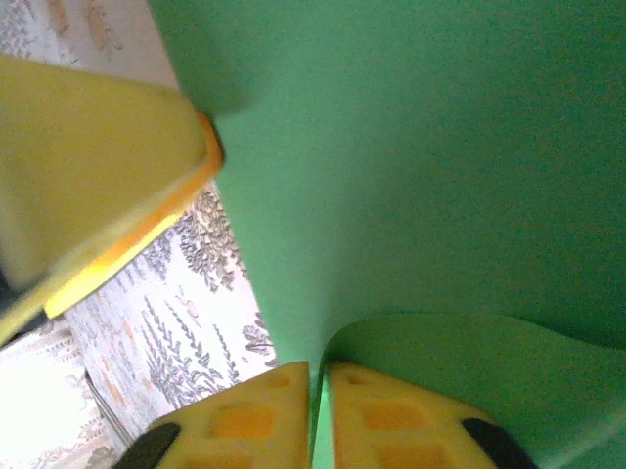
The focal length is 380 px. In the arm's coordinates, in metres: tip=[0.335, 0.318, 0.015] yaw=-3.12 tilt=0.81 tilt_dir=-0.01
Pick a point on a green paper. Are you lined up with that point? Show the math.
Green paper: pixel (426, 150)
Spot straight below the gripper: (327, 374)
Gap right in the picture ≈ 0.021 m
Gap up in the picture ≈ 0.059 m
Picture right, in the arm's axes = (cos(yaw), sin(yaw)) = (cos(-3.12), sin(-3.12)) = (-1.000, -0.022)
Picture up, in the arm's axes = (-sin(yaw), cos(yaw)) = (0.022, -1.000)
Move = gap right × picture right + gap up × picture up = 0.021 × (-1.000, -0.022) + 0.059 × (0.022, -1.000) = (-0.020, -0.059) m
Target = tip + move = (0.335, 0.318) + (-0.020, -0.059) = (0.315, 0.259) m
Distance to move = √((-0.020)² + (-0.059)²) = 0.062 m
Lined up (within 0.02 m)? 0.062 ≥ 0.02, so no
